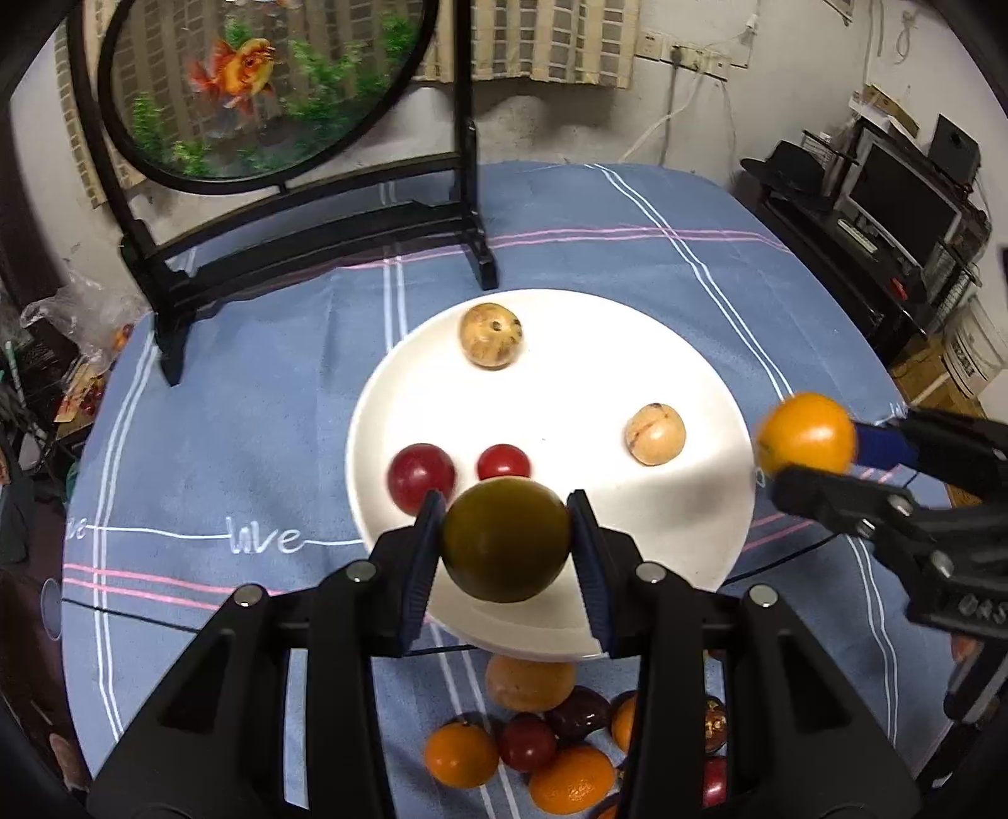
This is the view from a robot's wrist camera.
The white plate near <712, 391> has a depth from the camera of 0.248 m.
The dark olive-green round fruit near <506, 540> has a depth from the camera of 0.096 m.
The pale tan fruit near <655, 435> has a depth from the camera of 0.225 m.
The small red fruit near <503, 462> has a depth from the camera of 0.212 m.
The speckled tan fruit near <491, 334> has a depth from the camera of 0.263 m.
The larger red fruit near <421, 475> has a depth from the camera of 0.196 m.
